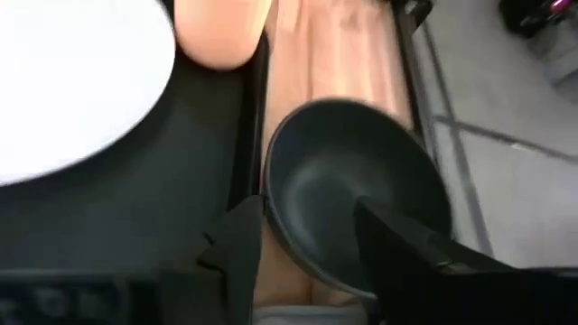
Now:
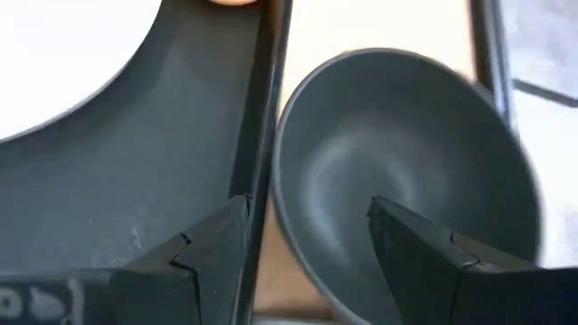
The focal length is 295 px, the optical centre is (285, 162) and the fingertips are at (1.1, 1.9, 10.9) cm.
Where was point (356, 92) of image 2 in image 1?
[321, 130]
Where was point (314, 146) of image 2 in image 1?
[291, 170]
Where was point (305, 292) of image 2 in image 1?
[290, 283]
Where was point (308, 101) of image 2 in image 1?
[287, 137]
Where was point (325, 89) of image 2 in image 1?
[299, 128]
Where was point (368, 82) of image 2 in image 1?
[329, 122]
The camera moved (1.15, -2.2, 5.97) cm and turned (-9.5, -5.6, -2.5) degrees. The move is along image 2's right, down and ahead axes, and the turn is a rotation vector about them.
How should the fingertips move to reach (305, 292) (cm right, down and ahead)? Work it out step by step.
In image 1: (290, 283)
Lens distortion: small
Corrected for the turn = (290, 283) rotated by (9.5, 5.6, 2.5) degrees = (314, 230)
Shift in y = 230 - 292 = -62 px
Pixels from centre = 230 - 162 = 68 px
Depth = (focal length · move down - pixels from centre · move ahead) / shift = (295 · (-2.2) - 68 · 5.97) / (-62) = (-649 - 405.96) / (-62) = -1054.96 / (-62) = 17.0 cm
Right of the camera = (x - centre x) · depth / focal length = (305 - 285) · 17.0 / 295 = 1.2 cm
Down from the camera = (y - centre y) · depth / focal length = (292 - 162) · 17.0 / 295 = 7.5 cm
From the fingertips = (right, down, depth) - fingertips = (1.2, 7.5, 17.0) - (1.1, 1.9, 10.9) = (0.1, 5.6, 6.1) cm
Between the fingers? no
